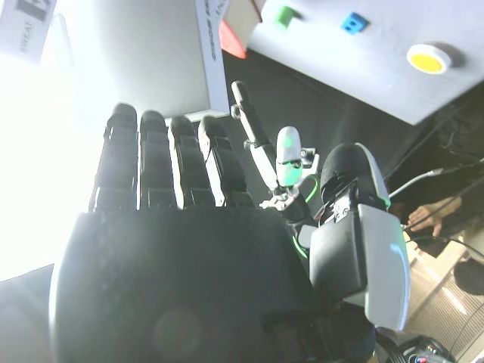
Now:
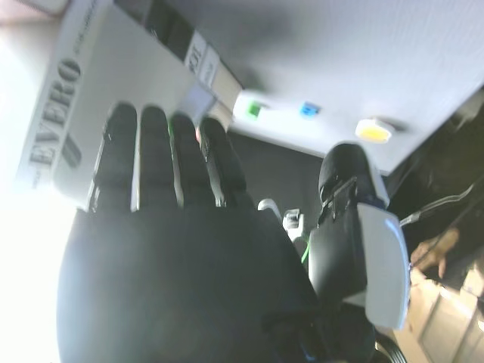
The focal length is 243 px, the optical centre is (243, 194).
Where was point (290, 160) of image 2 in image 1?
[307, 98]
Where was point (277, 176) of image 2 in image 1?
[290, 113]
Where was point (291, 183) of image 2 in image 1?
[304, 123]
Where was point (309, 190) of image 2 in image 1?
[322, 133]
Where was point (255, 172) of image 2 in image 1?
[267, 105]
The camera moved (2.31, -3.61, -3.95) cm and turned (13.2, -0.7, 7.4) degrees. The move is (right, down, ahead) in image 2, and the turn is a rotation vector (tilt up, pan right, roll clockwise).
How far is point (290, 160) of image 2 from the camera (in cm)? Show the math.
In image 1: (307, 98)
Lens distortion: small
Without the rotation = (307, 98) rotated by (-13.2, 0.7, -7.4) degrees = (297, 151)
Disparity in y = 151 - 160 = -9 px, too small to triangulate
Estimated depth: about 98.5 cm
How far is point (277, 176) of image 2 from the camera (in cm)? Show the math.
In image 1: (290, 113)
Lens distortion: small
Without the rotation = (290, 113) rotated by (-13.2, 0.7, -7.4) degrees = (284, 166)
Disparity in y = 166 - 176 = -10 px
Pixels from centre = 166 - 194 = -28 px
Depth = (focal length * move down - pixels from centre * move ahead) / disparity = (243 * (-3.61) - (-28) * (-3.95)) / (-10) = (-877.23 - 110.6) / (-10) = -987.83 / (-10) = 98.8 cm
